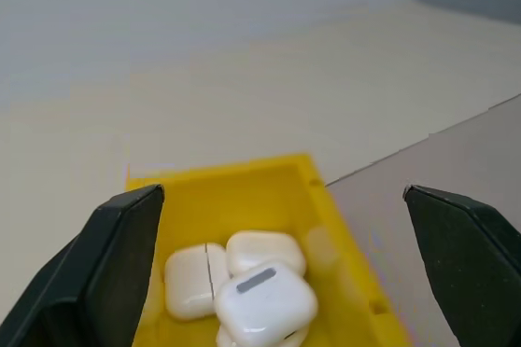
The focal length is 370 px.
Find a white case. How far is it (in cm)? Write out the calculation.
Location: (266, 303)
Edge pixels: (227, 330), (302, 279)
Apparent size = √((302 - 227)² + (330 - 279)²) = 91 px
Actual size ≈ 5.0 cm
Depth = focal length × actual size / apparent size = 370 × 5.0 / 91 = 20.3 cm
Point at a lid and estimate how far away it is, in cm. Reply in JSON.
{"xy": [61, 346], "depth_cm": 6.0}
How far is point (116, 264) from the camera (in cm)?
6.8
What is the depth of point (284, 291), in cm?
20.4
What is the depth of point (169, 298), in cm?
22.4
